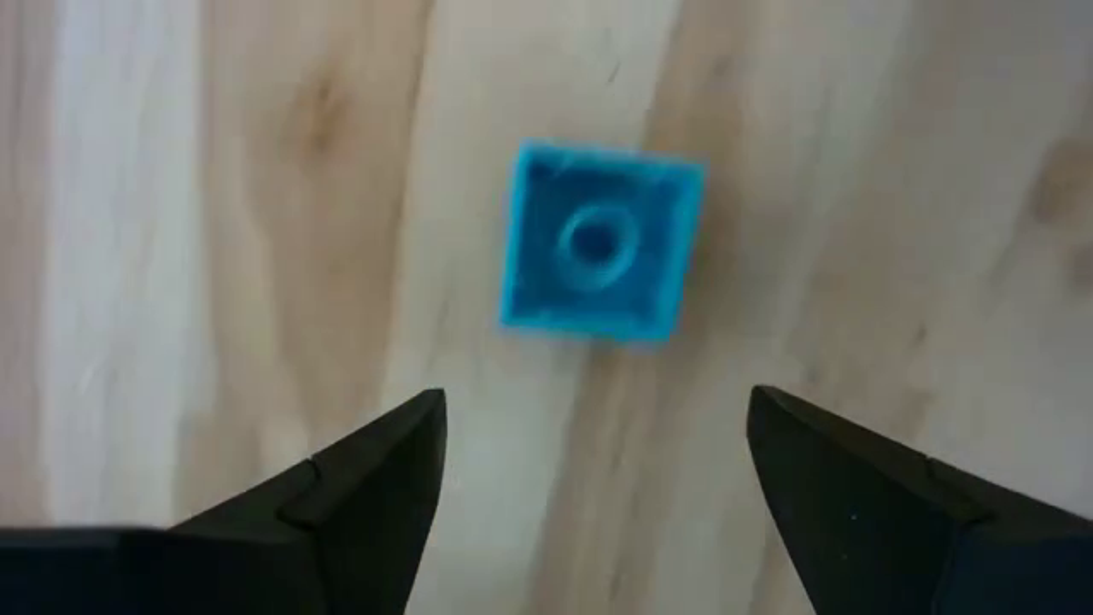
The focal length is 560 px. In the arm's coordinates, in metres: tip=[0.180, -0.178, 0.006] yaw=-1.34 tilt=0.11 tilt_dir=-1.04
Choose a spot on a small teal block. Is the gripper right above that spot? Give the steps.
Small teal block: pixel (602, 243)
Going straight down, the gripper lands at: (587, 371)
Gap right in the image ≈ -0.001 m
Gap up in the image ≈ 0.033 m
Image right, in the arm's axes = (cos(yaw), sin(yaw)) = (cos(-1.34), sin(-1.34)) = (0.229, -0.973)
Image up, in the arm's axes = (-sin(yaw), cos(yaw)) = (0.973, 0.229)
Move = gap right × image right + gap up × image up = -0.001 × (0.229, -0.973) + 0.033 × (0.973, 0.229) = (0.032, 0.009) m
Target = tip + move = (0.180, -0.178) + (0.032, 0.009) = (0.212, -0.169) m
Distance to move = √(0.032² + 0.009²) = 0.033 m
Lined up (within 0.02 m)? 0.033 ≥ 0.02, so no
